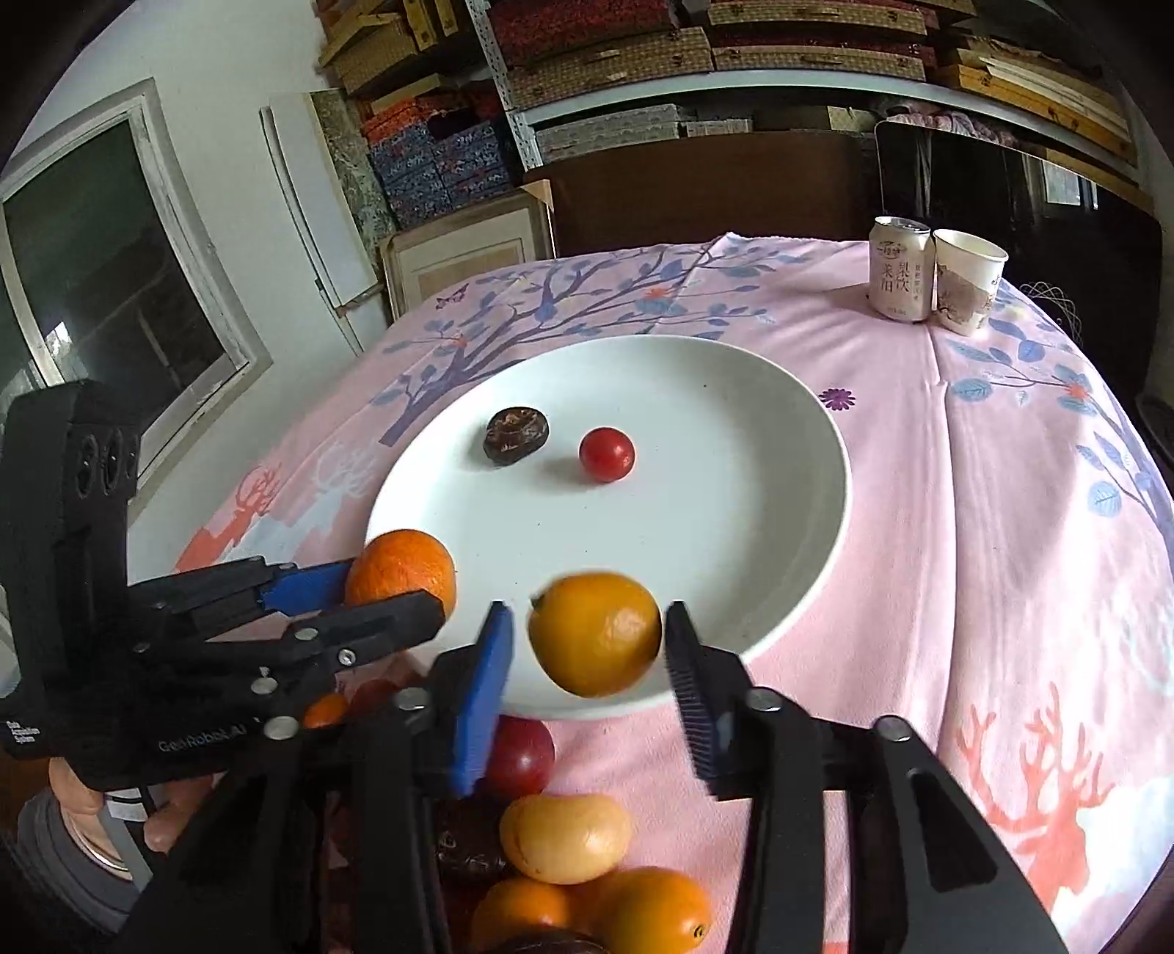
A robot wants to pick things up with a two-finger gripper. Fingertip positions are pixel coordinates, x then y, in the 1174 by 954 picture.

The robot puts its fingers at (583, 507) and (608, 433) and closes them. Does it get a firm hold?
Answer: Yes

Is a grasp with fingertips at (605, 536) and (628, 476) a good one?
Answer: No

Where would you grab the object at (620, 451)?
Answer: [[558, 466], [669, 467]]

